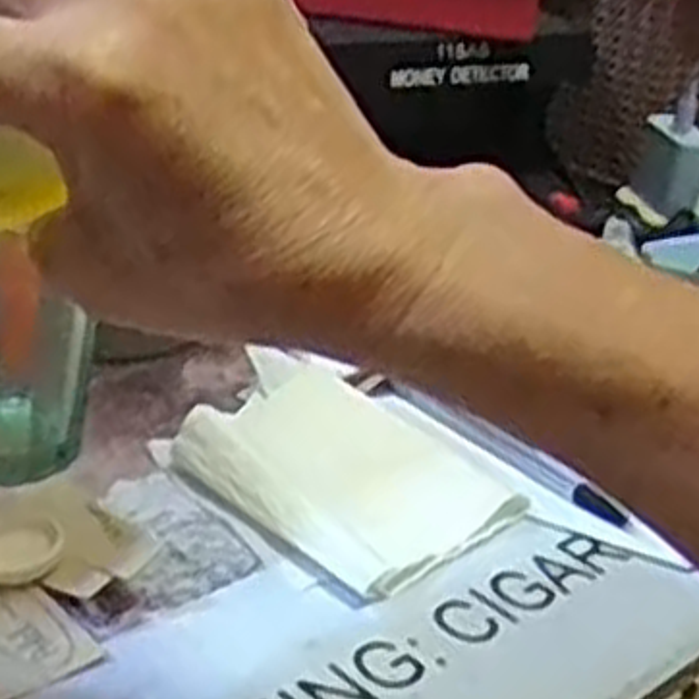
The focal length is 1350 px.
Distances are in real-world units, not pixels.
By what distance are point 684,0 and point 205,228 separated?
1.857ft

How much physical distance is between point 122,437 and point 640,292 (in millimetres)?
272

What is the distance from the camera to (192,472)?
1.597 ft

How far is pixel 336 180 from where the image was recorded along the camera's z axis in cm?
28.3

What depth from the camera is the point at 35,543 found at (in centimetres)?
43.0

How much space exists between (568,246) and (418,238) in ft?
0.120

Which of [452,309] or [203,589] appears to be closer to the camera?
[452,309]

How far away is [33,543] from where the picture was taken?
42.9cm

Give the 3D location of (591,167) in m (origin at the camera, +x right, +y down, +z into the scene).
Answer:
(0.148, -0.112, 0.835)

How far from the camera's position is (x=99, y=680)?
0.389m

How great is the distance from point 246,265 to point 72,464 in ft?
0.779

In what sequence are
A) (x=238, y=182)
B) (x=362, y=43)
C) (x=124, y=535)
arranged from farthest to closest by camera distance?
(x=362, y=43) → (x=124, y=535) → (x=238, y=182)

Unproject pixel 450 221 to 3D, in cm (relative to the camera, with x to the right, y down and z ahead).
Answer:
(2.1, -2.7, 28.8)

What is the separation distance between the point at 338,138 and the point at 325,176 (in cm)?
1.7

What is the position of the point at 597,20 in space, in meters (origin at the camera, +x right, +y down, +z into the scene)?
(0.147, -0.196, 0.806)

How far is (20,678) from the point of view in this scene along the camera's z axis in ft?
1.261

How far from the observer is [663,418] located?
0.279 m

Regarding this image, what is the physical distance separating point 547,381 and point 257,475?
0.203 m

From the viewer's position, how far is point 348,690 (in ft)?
1.321

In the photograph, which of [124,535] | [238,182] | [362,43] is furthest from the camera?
[362,43]

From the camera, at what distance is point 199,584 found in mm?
437

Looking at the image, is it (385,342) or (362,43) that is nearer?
(385,342)

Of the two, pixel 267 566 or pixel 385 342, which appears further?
pixel 267 566
